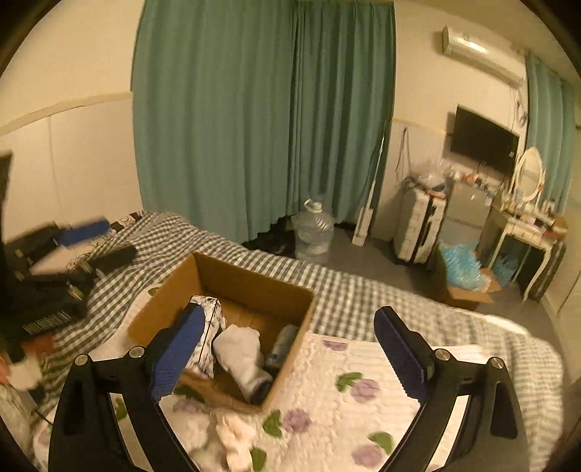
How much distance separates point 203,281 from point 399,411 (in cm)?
40.7

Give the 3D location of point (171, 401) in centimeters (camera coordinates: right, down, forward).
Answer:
(-18.1, 24.1, 24.3)

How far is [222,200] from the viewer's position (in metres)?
1.30

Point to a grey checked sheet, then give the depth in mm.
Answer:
(363, 291), 450 mm

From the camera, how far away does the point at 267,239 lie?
6.017 feet

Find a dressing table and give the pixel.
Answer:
(526, 229)

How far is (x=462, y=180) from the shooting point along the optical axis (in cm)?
125.6

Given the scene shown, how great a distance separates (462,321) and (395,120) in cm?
175.3

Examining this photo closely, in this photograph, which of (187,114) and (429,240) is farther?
(429,240)

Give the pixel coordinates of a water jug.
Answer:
(311, 232)

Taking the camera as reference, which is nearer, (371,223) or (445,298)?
(445,298)

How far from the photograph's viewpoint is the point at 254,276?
33.3 cm

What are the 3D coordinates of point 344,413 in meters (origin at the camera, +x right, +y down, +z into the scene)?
(0.080, 0.246, 0.247)

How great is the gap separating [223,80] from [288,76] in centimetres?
89.1

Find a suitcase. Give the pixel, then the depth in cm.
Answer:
[418, 229], 146.9 cm

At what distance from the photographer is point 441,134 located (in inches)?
54.60

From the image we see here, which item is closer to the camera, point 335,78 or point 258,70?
point 258,70

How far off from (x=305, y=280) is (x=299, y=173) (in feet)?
5.81

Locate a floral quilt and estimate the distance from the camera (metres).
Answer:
(355,392), 0.275 metres

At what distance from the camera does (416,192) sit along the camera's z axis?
139.6 cm

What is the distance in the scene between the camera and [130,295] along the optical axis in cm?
39.0

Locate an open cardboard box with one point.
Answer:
(236, 279)

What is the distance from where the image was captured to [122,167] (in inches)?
22.99
